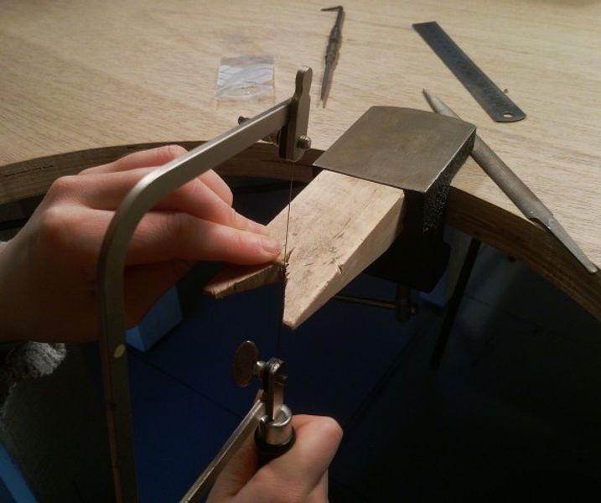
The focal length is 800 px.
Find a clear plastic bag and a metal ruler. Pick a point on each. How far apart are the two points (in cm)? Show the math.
Clear plastic bag: pixel (245, 78), depth ≈ 78.9 cm
Metal ruler: pixel (469, 74), depth ≈ 81.5 cm
Offset in the image plane ≈ 22.7 cm
Depth offset = 81.5 - 78.9 = 2.6 cm
Distance = √(offset in the image plane² + depth offset²) = √(22.7² + 2.6²) = 22.8 cm
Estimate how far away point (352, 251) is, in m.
0.560
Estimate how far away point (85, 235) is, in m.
0.505
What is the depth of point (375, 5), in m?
1.026
